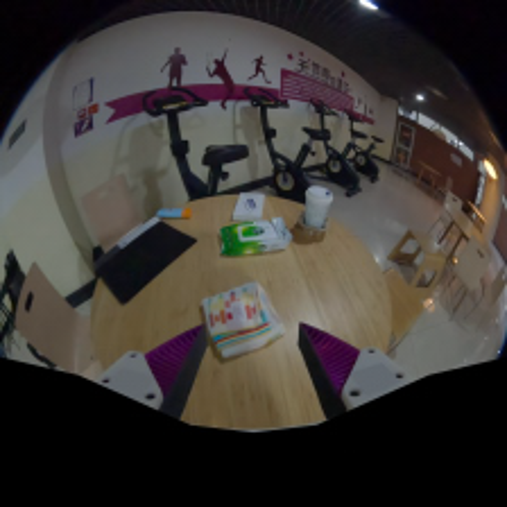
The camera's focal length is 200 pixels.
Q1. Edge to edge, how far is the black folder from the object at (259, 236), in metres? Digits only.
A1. 0.086

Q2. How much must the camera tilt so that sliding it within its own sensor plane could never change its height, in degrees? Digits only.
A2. 47

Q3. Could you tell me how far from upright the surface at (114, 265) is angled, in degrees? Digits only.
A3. 86

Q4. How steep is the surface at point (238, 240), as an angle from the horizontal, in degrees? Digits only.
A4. 14

